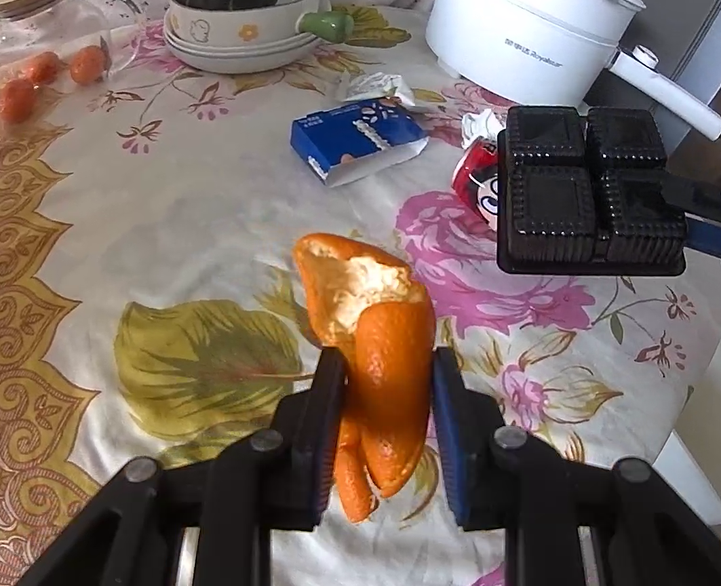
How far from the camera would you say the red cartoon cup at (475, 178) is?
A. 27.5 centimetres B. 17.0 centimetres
A. 27.5 centimetres
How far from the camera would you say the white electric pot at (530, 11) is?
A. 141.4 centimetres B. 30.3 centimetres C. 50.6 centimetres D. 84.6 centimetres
B. 30.3 centimetres
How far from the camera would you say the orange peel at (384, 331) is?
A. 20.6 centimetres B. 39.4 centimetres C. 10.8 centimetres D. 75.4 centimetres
C. 10.8 centimetres
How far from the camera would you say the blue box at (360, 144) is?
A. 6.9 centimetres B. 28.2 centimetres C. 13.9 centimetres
B. 28.2 centimetres
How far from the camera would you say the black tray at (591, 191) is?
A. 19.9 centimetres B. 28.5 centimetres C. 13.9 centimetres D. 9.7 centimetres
A. 19.9 centimetres
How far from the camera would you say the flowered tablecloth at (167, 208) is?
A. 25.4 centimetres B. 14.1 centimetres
A. 25.4 centimetres
